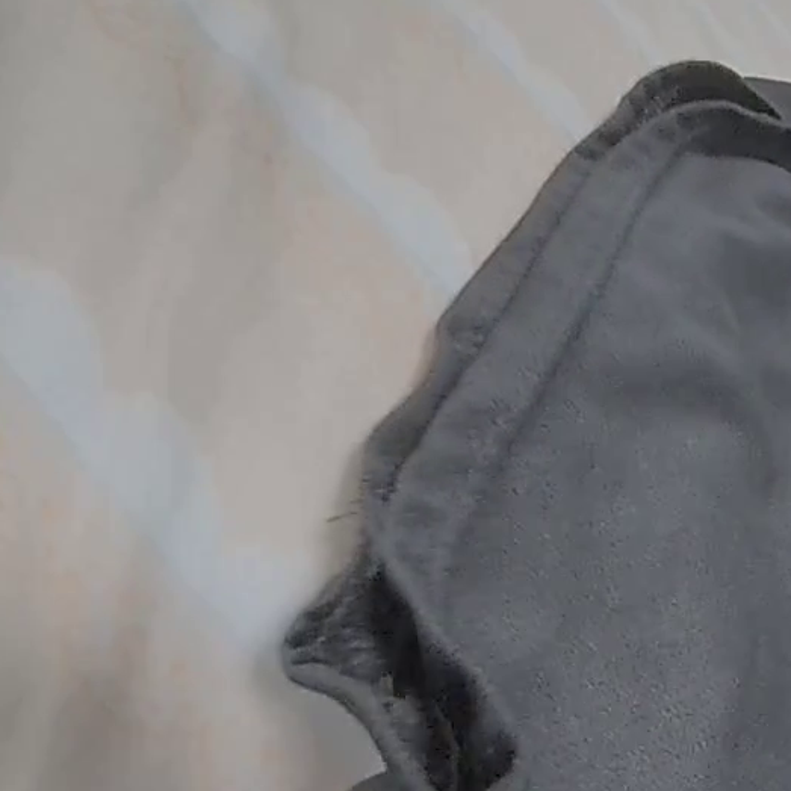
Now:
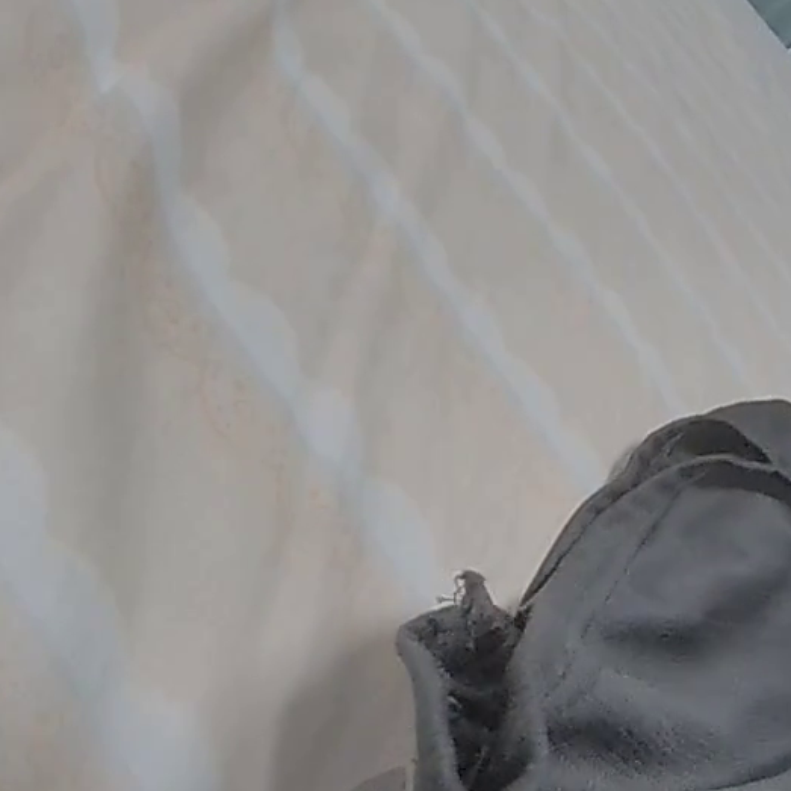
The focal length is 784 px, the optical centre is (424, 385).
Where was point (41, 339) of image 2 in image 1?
out of view
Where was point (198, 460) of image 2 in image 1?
[83, 48]
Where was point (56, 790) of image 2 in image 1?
out of view
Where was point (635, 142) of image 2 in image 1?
out of view
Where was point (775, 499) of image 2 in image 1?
out of view
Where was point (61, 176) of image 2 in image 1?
out of view
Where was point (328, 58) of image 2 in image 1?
out of view
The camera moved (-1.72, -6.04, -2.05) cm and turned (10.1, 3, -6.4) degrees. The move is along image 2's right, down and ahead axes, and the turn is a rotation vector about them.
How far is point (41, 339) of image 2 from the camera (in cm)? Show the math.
Match in image 1: out of view, so can't triangulate
Estimated depth ≈ 14.5 cm
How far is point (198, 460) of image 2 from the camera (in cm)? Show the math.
Match in image 1: (83, 48)
Lens distortion: too large to triangulate
Estimated depth ≈ 15.7 cm
